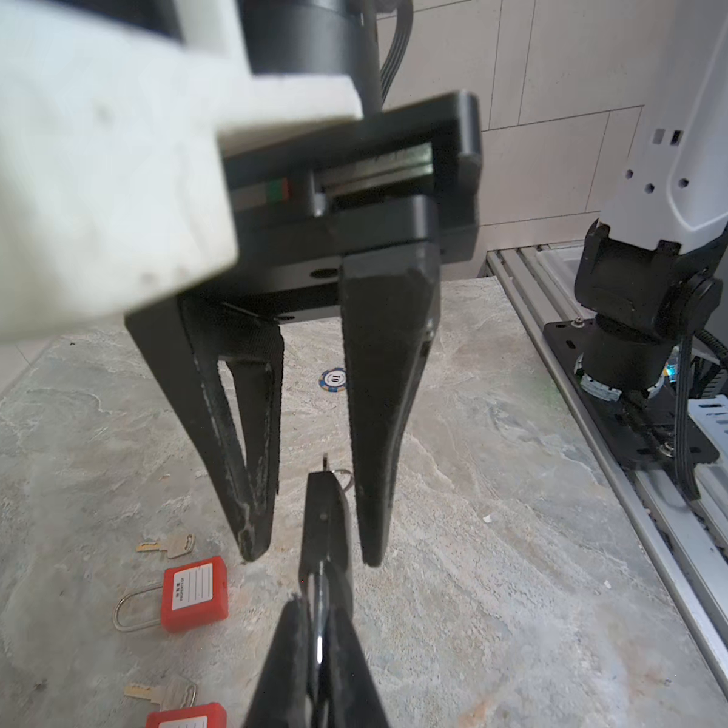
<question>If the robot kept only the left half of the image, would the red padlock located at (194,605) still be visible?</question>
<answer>yes</answer>
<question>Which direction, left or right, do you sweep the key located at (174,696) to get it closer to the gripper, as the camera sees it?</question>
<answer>right</answer>
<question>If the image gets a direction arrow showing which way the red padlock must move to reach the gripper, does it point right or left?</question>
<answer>right</answer>
